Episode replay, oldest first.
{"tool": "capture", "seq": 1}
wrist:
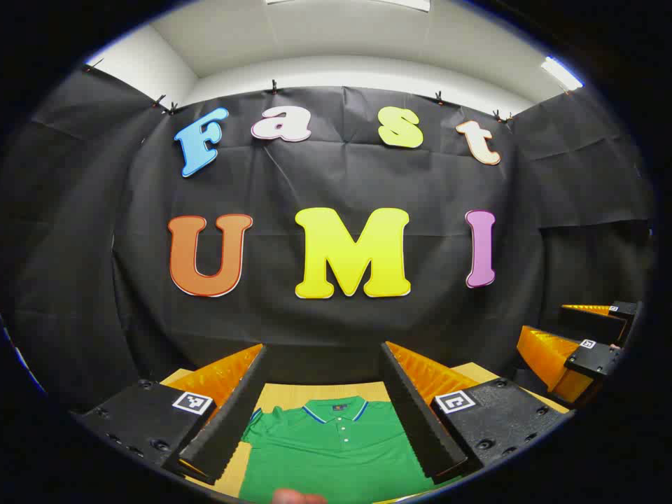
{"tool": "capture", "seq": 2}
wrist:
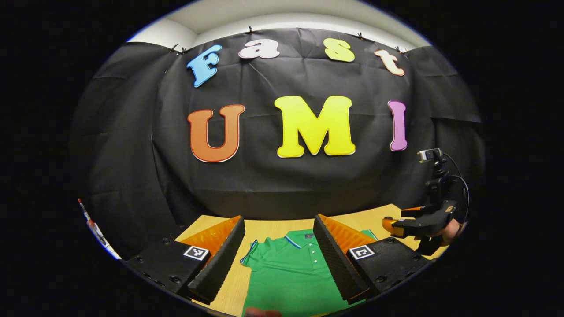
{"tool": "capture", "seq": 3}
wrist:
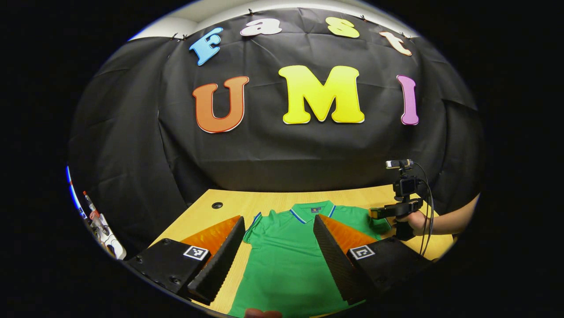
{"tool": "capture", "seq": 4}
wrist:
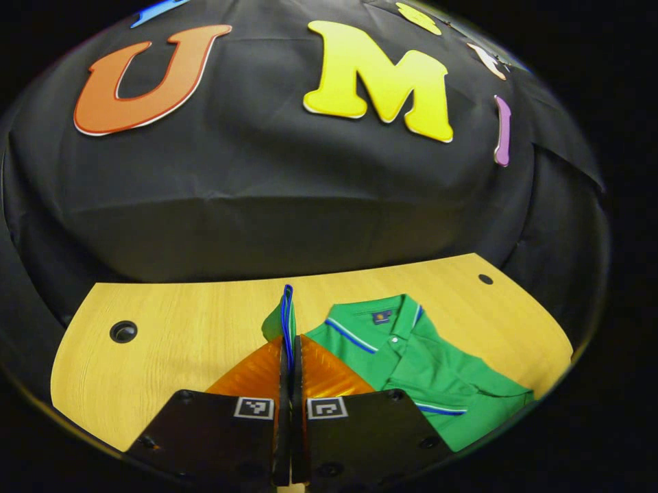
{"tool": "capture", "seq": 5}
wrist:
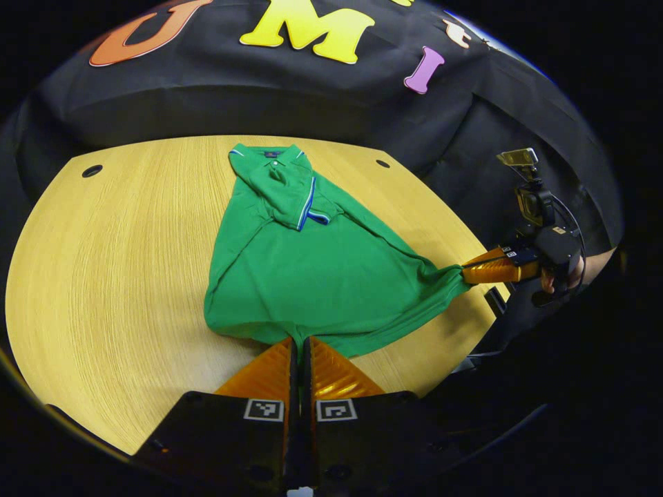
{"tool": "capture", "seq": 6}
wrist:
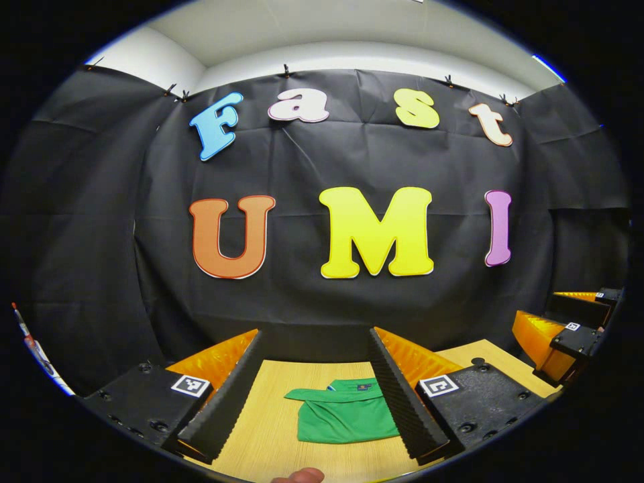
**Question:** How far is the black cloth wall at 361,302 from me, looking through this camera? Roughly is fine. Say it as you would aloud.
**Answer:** fifty-seven centimetres

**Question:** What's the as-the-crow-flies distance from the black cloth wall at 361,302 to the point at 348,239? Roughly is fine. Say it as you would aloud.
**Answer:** twenty centimetres

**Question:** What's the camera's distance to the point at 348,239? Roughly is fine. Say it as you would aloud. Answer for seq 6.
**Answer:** fifty-eight centimetres

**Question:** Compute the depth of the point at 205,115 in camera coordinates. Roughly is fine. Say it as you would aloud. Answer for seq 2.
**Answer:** fifty-six centimetres

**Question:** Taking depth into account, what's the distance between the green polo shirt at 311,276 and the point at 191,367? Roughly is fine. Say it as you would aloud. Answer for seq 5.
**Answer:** eighteen centimetres

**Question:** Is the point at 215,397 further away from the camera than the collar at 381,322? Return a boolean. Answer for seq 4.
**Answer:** false

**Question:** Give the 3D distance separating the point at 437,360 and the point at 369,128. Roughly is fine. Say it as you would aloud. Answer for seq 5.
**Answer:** seventy-seven centimetres

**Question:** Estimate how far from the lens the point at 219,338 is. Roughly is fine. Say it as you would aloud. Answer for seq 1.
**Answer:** fifty-seven centimetres

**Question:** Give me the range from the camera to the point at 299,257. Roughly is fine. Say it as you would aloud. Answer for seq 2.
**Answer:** thirty-five centimetres

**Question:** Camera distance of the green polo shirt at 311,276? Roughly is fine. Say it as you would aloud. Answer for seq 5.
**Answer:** twenty-six centimetres

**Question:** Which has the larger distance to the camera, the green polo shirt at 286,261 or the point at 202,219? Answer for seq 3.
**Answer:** the point at 202,219

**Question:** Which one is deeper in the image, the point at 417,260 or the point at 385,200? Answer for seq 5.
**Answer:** the point at 385,200

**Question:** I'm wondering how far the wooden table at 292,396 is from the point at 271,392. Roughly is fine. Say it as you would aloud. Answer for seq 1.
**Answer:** seven centimetres

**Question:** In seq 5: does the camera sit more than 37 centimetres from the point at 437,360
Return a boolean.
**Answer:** false

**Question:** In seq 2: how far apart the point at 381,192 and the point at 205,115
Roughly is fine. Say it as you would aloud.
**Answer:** ninety-seven centimetres

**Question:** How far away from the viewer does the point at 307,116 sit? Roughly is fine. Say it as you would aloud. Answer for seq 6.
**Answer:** sixty-two centimetres

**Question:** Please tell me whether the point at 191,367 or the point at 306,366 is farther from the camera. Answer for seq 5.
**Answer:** the point at 191,367

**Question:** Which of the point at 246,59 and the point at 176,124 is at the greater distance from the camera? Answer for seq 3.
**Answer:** the point at 176,124

